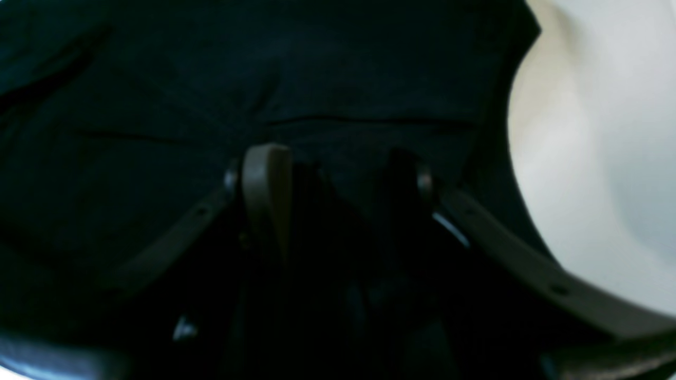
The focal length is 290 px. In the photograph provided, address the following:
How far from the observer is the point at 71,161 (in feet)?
0.422

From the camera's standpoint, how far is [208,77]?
14.0cm

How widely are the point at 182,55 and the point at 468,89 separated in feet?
0.458

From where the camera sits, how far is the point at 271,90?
135 millimetres

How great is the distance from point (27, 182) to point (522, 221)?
0.216m

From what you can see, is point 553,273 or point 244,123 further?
point 244,123

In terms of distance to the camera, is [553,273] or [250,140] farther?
[250,140]

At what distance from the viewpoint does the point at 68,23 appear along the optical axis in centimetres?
14.7

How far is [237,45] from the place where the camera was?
143 millimetres

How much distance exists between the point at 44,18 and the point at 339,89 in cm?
16.1

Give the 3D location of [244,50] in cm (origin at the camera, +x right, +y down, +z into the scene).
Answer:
(-4.6, -6.9, 14.2)

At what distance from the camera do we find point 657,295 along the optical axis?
11.8 cm

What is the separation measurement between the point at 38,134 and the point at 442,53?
19.2 centimetres

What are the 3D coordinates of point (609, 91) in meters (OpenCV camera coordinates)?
(0.132, -0.048, 0.139)

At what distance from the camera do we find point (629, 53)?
0.474 ft

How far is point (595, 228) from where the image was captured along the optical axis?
12.4cm

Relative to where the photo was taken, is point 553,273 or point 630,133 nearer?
point 553,273

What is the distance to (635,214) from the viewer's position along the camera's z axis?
126 mm

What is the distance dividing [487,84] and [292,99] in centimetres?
8.7

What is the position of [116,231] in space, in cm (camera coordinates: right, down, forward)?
(-9.2, 1.7, 12.0)

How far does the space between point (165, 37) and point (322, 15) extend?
8.1 cm
